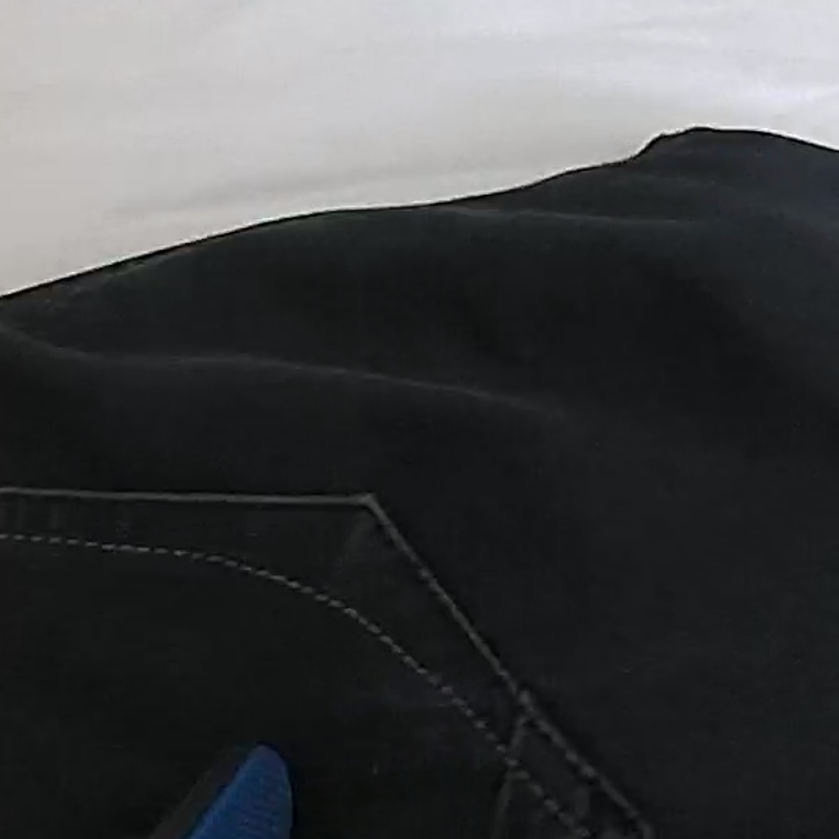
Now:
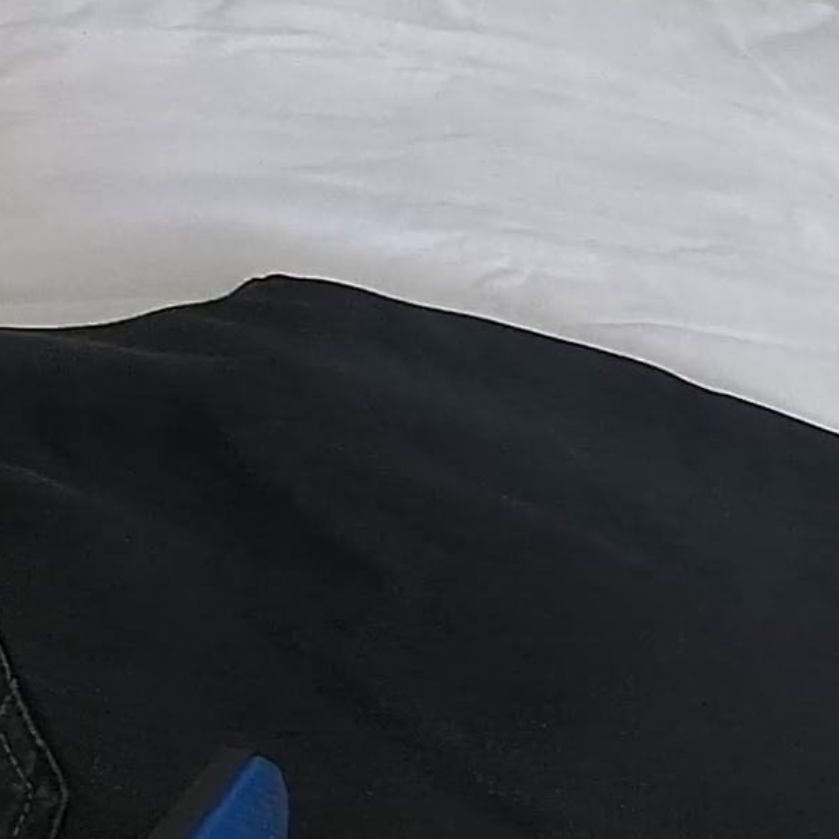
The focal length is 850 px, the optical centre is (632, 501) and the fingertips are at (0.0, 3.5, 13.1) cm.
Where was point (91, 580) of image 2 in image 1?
[606, 524]
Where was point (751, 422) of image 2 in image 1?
out of view
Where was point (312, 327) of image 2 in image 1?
[777, 183]
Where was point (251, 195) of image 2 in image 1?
[581, 54]
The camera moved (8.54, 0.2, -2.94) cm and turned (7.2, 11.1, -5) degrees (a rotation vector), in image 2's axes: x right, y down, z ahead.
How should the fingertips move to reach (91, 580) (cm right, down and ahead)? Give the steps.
Same point in image 1: (606, 524)
Lens distortion: too large to triangulate
Depth ≈ 15.2 cm
Right of the camera ≈ -11.4 cm
Down from the camera ≈ 1.7 cm
From the fingertips = (right, down, depth) - fingertips = (-11.4, 1.7, 15.2) - (0.0, 3.5, 13.1) = (-11.4, -1.8, 2.1) cm
Between the fingers? no
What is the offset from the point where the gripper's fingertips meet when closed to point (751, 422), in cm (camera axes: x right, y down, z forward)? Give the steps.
Same point in image 1: out of view, so can't triangulate
Depth ≈ 26.5 cm
Right of the camera = (x - centre x) · depth / focal length = (751 - 632) · 26.5 / 850 = 3.7 cm
Down from the camera = (y - centre y) · depth / focal length = (422 - 501) · 26.5 / 850 = -2.5 cm
From the fingertips = (right, down, depth) - fingertips = (3.7, -2.5, 26.5) - (0.0, 3.5, 13.1) = (3.7, -6.0, 13.4) cm
Between the fingers? no
